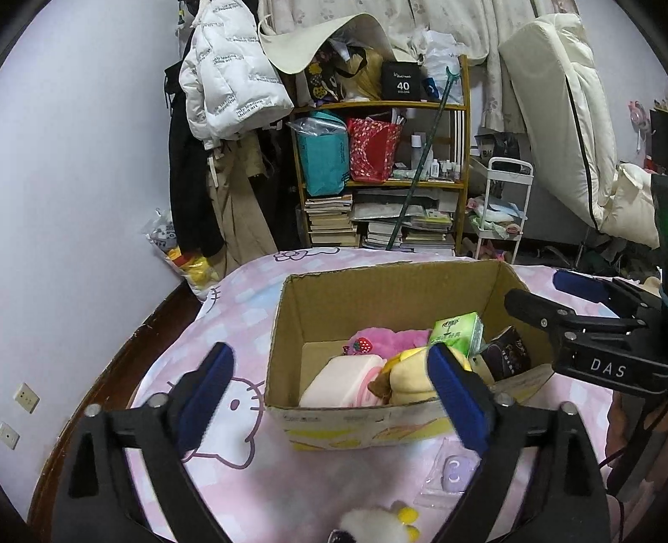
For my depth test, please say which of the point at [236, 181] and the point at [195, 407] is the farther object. Ranking the point at [236, 181] and the point at [195, 407] by depth, the farther comes out as the point at [236, 181].
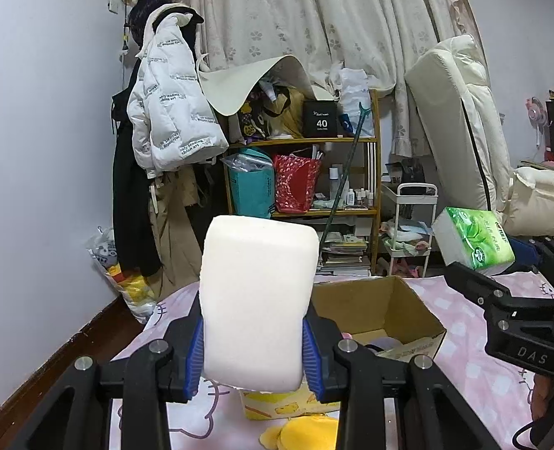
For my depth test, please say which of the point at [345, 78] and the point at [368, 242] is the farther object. Ranking the point at [345, 78] and the point at [368, 242] by depth, the farther comes out as the point at [368, 242].
